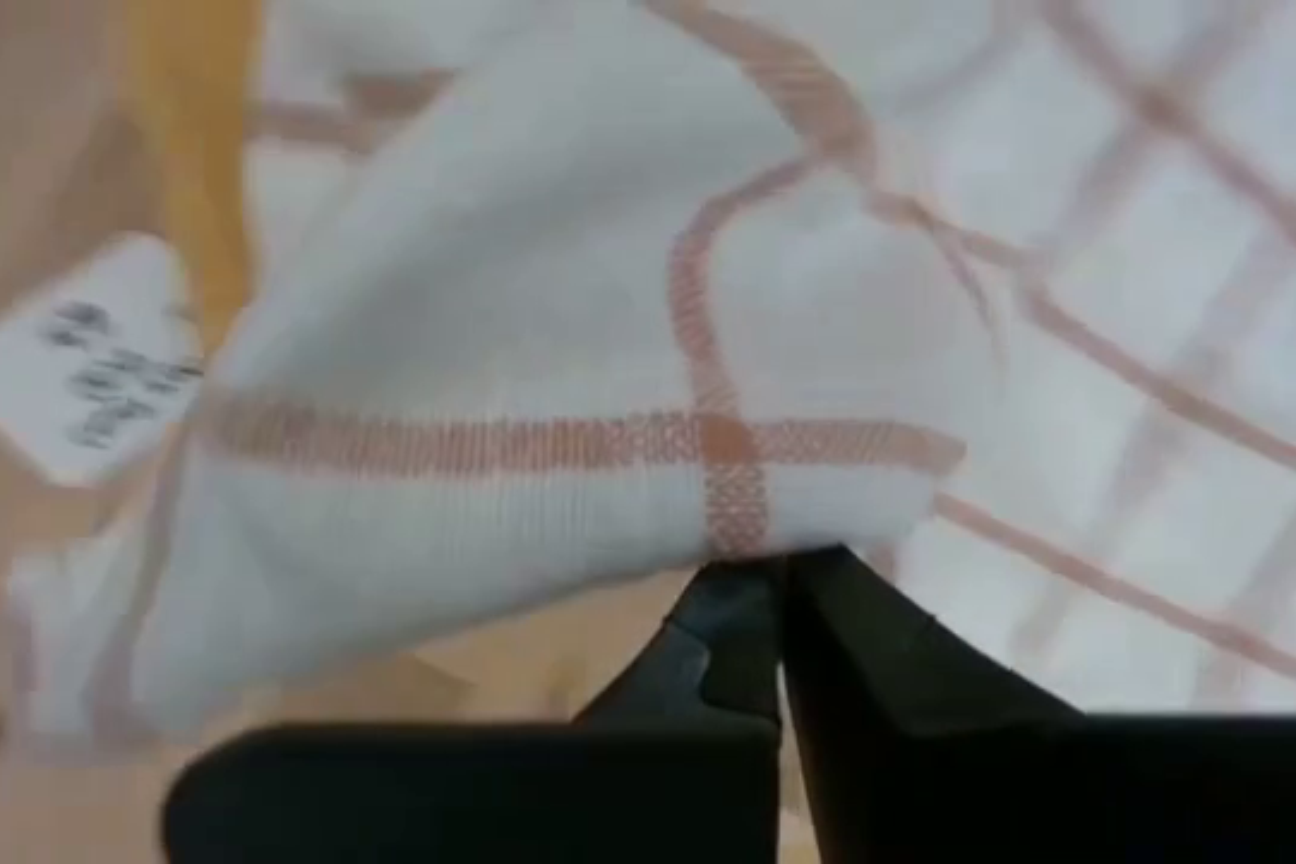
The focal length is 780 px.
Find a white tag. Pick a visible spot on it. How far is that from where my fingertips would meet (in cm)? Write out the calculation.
Where the fingertips would meet: pixel (773, 562), depth: about 10.9 cm
White tag: pixel (82, 373), depth: about 16.3 cm
Ahead = object depth - fingertip depth = 16.3 - 10.9 = 5.4 cm
Right of the fingertips: about -14.1 cm
Down from the fingertips: about -3.1 cm
Straight-line distance = sqrt(ahead^2 + right^2 + down^2) = sqrt(5.4^2 + (-14.1)^2 + (-3.1)^2) = 15.4 cm
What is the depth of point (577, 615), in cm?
19.9
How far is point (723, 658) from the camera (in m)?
0.066
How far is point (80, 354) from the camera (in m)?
0.163
